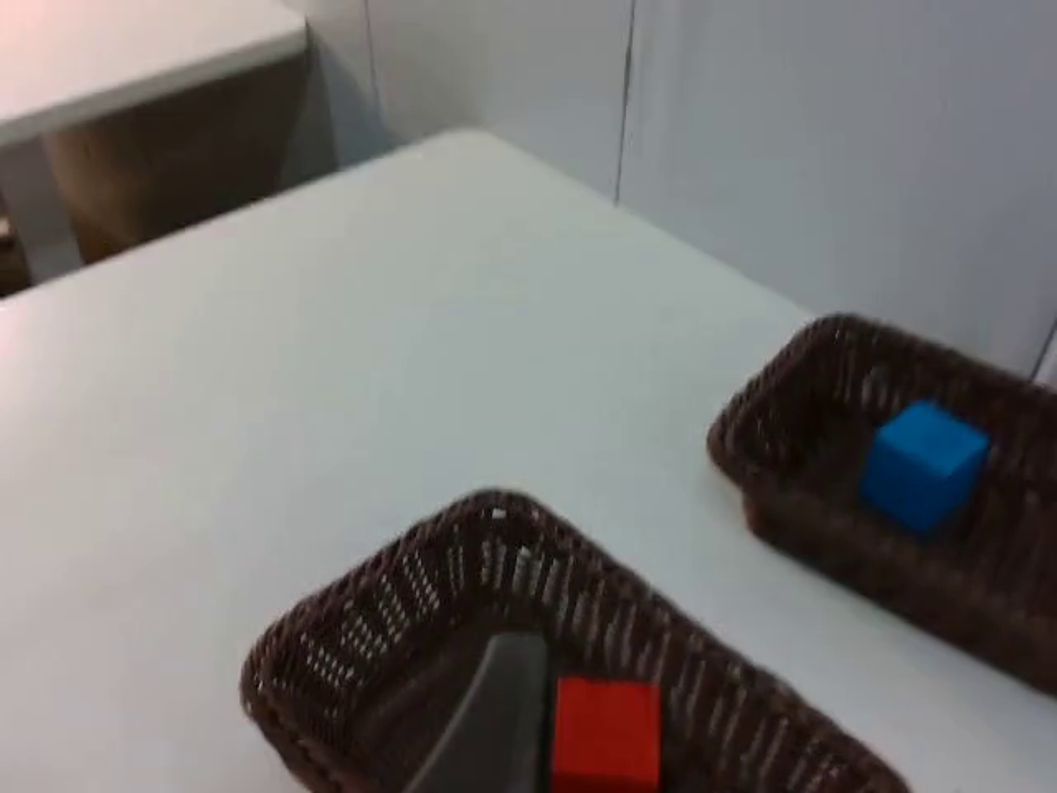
**If you cropped inward from the right edge of this photo, which would be cut off first, the red cube at pixel 606,722 or the blue cube at pixel 927,455?**
the blue cube

**Suppose the robot picks up the blue cube at pixel 927,455, then the red cube at pixel 606,722. Which way does its hand move between the picks, left or right?**
left

**Turn the image a quarter turn anticlockwise: which of the red cube at pixel 606,722 or the blue cube at pixel 927,455 is then nearer the right-hand edge?**
the red cube

